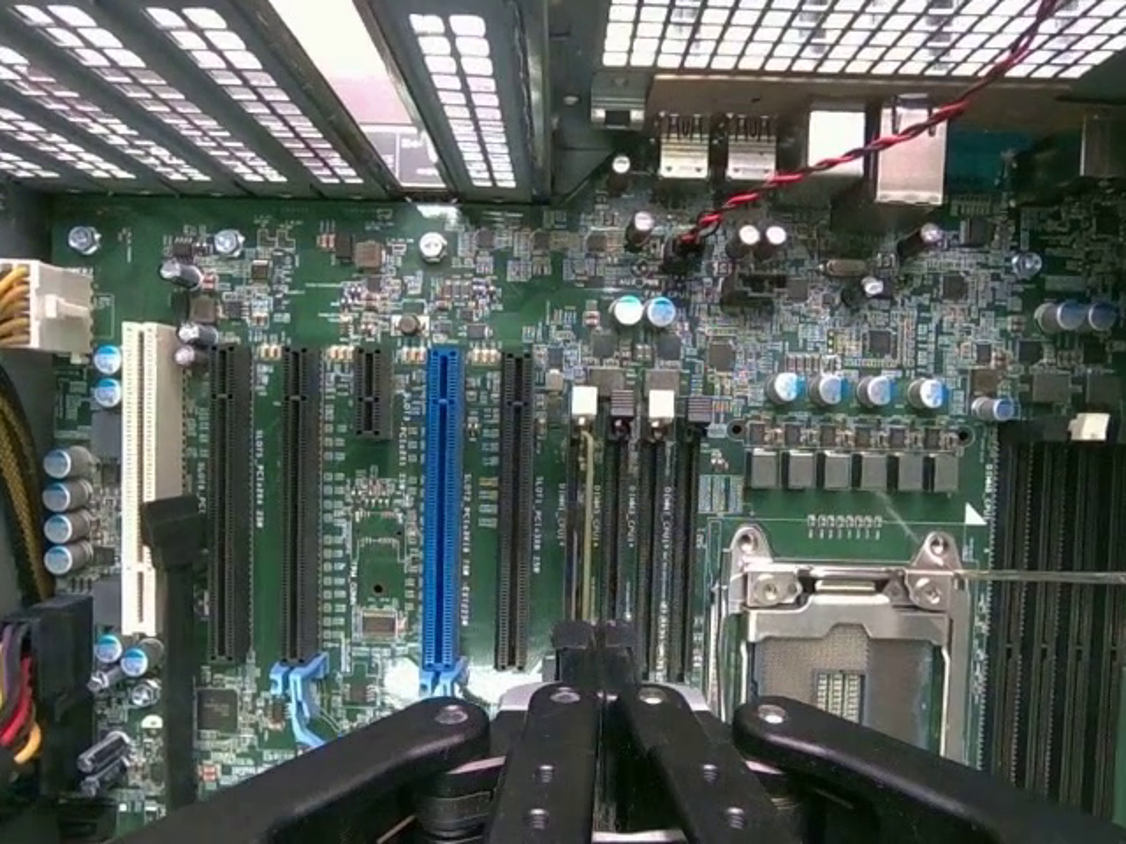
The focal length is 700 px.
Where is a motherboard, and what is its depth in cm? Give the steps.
Position in the image: (460, 429)
Edges: (89, 514), (996, 494)
Apparent size = √((996 - 89)² + (514 - 494)²) = 907 px
Physical size ≈ 26.7 cm
Depth = focal length · physical size / apparent size = 700 · 26.7 / 907 = 20.6 cm
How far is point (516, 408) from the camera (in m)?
0.196
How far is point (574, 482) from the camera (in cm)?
20.0
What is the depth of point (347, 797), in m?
0.082
